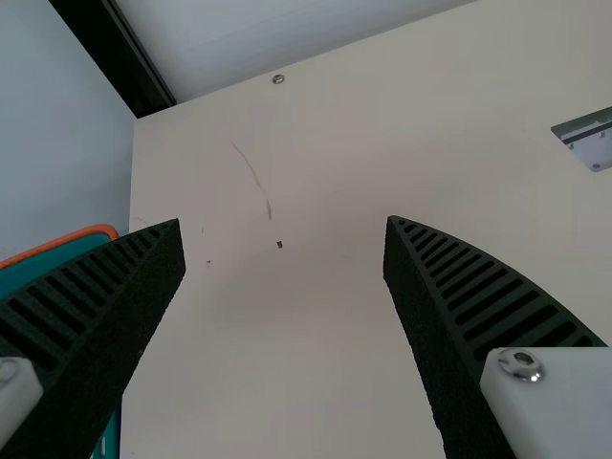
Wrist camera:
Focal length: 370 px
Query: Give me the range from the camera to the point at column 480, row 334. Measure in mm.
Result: 83mm
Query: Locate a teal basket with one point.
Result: column 57, row 243
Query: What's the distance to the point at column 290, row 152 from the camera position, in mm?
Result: 342mm
